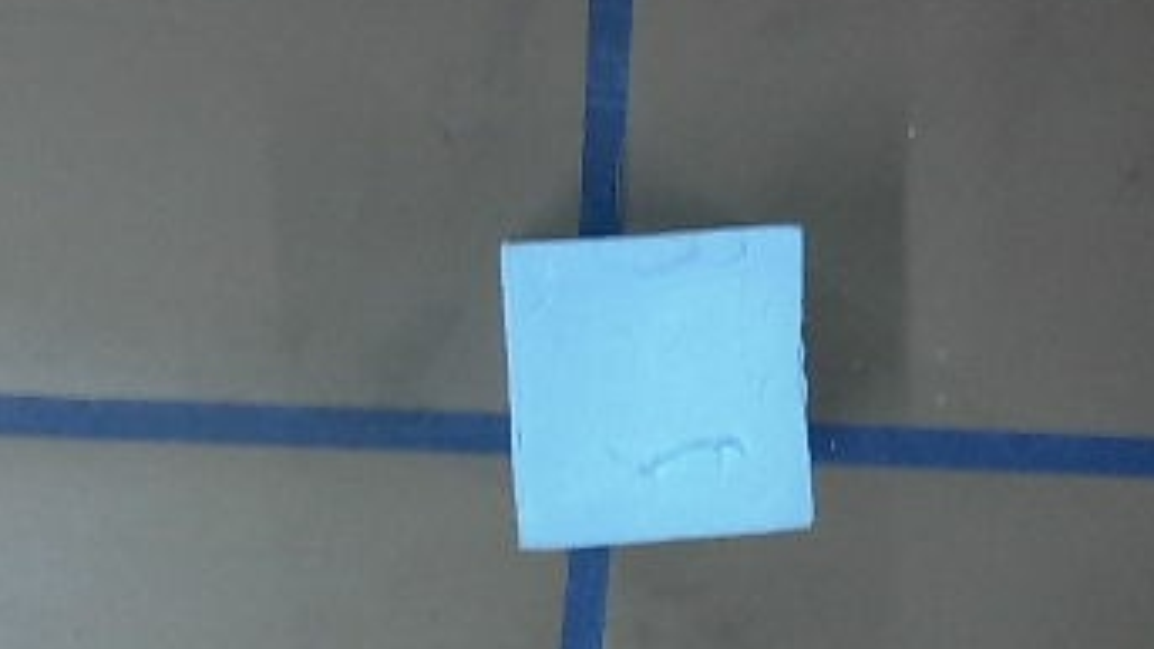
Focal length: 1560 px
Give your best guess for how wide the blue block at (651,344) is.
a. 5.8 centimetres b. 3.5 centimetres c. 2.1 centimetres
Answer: a
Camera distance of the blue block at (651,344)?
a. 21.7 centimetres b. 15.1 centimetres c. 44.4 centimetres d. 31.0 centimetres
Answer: d
